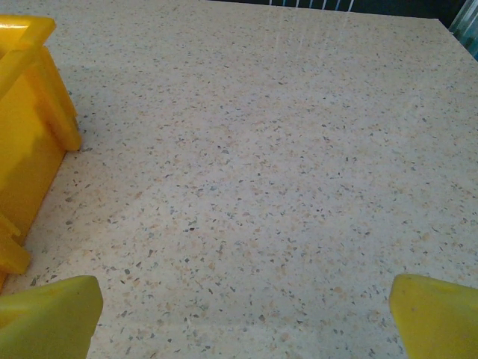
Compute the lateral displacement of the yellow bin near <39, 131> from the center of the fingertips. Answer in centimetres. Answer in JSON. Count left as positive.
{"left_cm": 12.1}

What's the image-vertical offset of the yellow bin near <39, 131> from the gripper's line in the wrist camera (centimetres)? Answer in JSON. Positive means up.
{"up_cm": 2.3}

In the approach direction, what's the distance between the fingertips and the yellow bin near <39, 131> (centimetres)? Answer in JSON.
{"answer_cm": 9.9}

